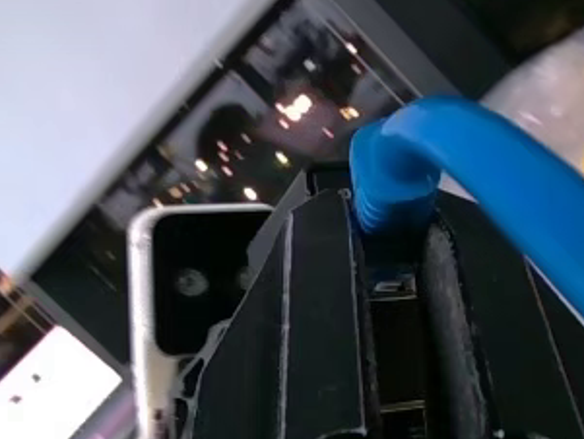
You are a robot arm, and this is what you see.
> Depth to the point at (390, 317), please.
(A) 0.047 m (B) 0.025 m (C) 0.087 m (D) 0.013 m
(C) 0.087 m
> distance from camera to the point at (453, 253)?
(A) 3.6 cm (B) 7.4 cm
(B) 7.4 cm
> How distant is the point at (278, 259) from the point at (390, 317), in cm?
1.7 cm
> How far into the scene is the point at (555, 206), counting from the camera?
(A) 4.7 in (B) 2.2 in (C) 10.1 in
(B) 2.2 in
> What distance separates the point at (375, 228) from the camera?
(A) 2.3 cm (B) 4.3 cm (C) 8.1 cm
(C) 8.1 cm
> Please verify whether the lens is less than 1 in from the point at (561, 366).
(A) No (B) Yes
(A) No
